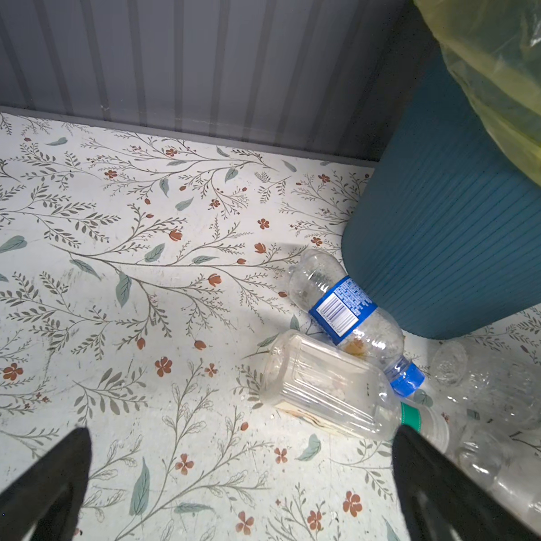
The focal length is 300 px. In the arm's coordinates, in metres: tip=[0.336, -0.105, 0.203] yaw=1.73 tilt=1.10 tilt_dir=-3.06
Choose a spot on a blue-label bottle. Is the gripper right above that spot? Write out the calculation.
Blue-label bottle: at (346, 309)
Where the gripper would land: (200, 484)
Gap right in the image ≈ 0.126 m
Gap up in the image ≈ 0.127 m
Image right, in the arm's axes = (cos(yaw), sin(yaw)) = (cos(1.73), sin(1.73)) = (-0.159, 0.987)
Image up, in the arm's axes = (-sin(yaw), cos(yaw)) = (-0.987, -0.159)
Move = gap right × image right + gap up × image up = 0.126 × (-0.159, 0.987) + 0.127 × (-0.987, -0.159) = (-0.145, 0.104) m
Target = tip + move = (0.336, -0.105) + (-0.145, 0.104) = (0.191, -0.001) m
Length of the move = √((-0.145)² + 0.104²) = 0.178 m
Lined up (within 0.02 m)? 0.178 ≥ 0.02, so no
